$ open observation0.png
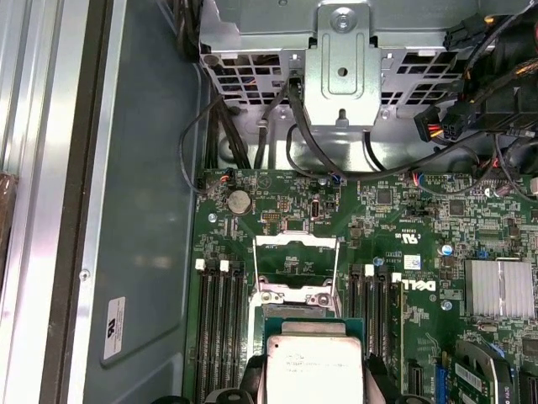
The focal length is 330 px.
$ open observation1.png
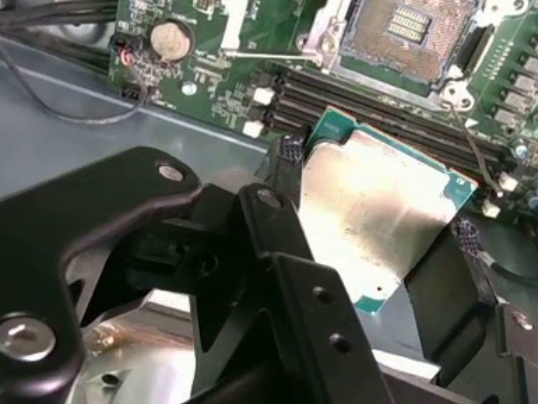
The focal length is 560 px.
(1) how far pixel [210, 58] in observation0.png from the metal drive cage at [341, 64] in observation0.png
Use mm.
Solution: 74 mm.
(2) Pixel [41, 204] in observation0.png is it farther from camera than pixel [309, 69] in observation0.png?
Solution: Yep.
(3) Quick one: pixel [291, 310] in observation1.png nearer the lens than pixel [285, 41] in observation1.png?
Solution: Yep.
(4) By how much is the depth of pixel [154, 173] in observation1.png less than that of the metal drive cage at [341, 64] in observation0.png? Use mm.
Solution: 72 mm.
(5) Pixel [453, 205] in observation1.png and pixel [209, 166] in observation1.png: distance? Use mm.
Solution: 172 mm.
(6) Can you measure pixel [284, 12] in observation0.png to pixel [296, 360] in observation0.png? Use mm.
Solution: 178 mm.
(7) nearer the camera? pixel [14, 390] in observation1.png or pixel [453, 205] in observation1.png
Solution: Pixel [14, 390] in observation1.png.
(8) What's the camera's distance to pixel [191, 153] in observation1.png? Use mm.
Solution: 301 mm.
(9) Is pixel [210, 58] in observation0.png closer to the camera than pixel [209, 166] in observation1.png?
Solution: Yep.
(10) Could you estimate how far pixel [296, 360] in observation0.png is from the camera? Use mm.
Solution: 148 mm.
